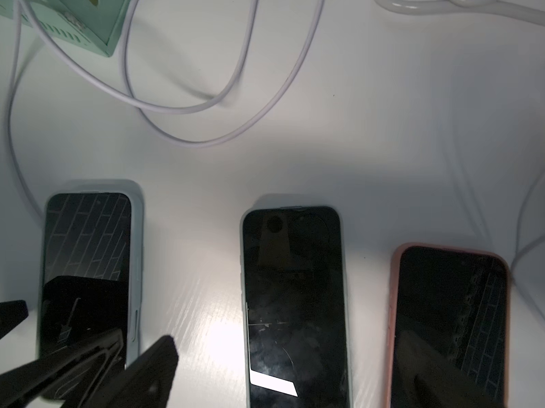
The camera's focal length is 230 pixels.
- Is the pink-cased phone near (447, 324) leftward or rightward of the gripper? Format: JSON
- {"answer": "right"}
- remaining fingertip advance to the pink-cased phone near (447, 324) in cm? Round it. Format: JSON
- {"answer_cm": 5}
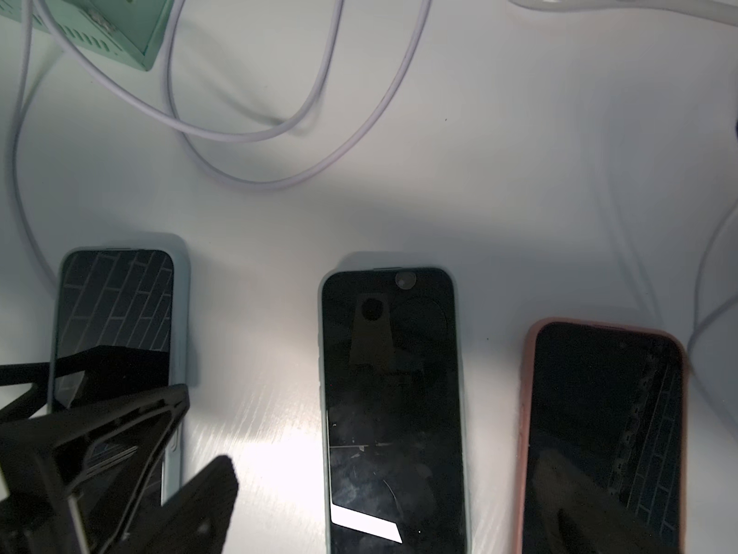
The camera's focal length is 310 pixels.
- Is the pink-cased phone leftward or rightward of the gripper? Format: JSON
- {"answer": "right"}
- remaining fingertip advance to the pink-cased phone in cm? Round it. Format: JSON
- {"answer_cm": 5}
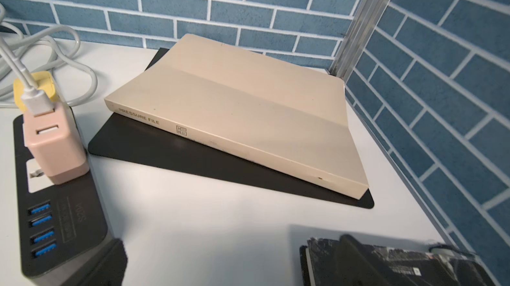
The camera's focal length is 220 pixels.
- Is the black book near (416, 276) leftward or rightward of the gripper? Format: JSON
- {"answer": "right"}
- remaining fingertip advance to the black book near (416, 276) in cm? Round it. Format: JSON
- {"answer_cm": 3}
